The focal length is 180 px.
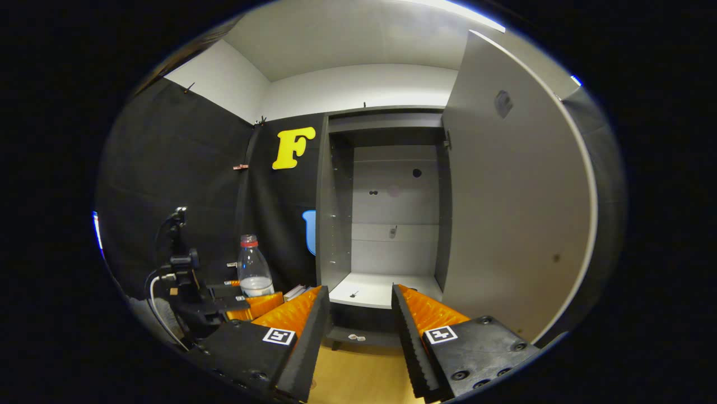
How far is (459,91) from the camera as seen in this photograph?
0.278 metres

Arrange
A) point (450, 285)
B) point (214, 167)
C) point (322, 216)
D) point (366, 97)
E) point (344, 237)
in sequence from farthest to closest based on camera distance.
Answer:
point (366, 97)
point (214, 167)
point (344, 237)
point (322, 216)
point (450, 285)

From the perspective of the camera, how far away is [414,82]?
1.011 meters

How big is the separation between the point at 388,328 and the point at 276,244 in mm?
774

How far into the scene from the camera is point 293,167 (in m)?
1.001

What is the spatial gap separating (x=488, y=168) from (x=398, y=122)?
1.069ft

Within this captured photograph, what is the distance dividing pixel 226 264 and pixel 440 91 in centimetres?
196.2

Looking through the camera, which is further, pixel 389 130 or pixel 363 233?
pixel 363 233

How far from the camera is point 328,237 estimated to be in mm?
513

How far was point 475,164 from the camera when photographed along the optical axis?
0.290 metres

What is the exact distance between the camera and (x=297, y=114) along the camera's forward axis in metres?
1.105

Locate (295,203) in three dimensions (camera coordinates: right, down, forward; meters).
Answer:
(-0.361, -0.016, 0.965)

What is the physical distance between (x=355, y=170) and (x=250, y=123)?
106.8cm

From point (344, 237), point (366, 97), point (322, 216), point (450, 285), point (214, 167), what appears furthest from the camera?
point (366, 97)

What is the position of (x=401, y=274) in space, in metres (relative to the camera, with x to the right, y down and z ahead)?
(0.176, 0.323, 0.689)

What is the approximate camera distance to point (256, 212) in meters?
0.988

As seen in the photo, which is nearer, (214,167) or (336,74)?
(214,167)

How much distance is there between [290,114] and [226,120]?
0.495 meters

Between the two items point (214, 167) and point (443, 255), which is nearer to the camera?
point (443, 255)

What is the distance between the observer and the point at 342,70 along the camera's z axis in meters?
1.121

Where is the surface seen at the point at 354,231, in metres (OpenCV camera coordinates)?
(-0.023, 0.119, 0.747)

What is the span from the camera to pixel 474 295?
0.249m

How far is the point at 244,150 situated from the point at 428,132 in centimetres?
120.8
